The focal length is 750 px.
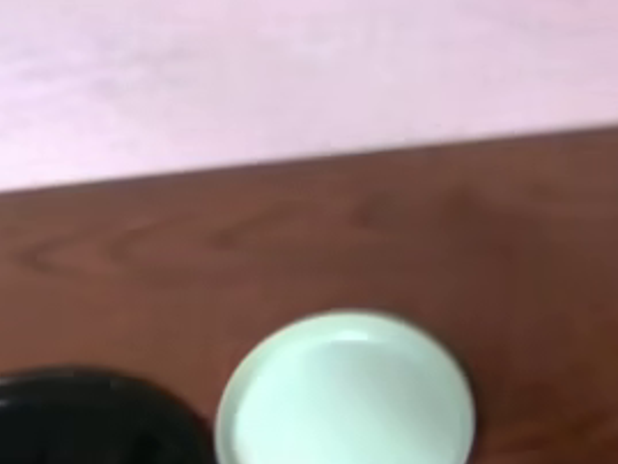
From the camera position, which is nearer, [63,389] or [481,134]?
[63,389]

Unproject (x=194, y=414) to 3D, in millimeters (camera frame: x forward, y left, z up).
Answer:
(590, 94, -148)

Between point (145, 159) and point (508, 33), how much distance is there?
372mm

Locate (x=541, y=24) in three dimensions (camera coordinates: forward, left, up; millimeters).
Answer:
(671, -199, 179)

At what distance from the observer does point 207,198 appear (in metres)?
0.76

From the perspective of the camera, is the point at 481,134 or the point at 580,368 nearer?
the point at 580,368

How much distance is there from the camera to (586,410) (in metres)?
0.56

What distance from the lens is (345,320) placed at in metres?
0.60

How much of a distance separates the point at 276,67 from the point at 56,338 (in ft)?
1.05

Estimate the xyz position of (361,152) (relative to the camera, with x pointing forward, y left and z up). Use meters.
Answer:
(0.772, -0.052, 0.080)

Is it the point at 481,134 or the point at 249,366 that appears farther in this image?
the point at 481,134

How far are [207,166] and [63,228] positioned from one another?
0.538 ft

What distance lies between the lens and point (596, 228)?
0.67m

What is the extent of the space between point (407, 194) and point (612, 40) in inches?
8.70

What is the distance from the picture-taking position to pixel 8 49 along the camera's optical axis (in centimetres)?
67.3

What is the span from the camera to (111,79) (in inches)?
27.55

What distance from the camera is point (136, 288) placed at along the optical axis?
2.265 feet

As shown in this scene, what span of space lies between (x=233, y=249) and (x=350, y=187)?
13.1 centimetres

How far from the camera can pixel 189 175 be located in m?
0.79

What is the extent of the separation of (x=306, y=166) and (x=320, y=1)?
0.18 meters

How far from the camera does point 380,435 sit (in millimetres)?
553
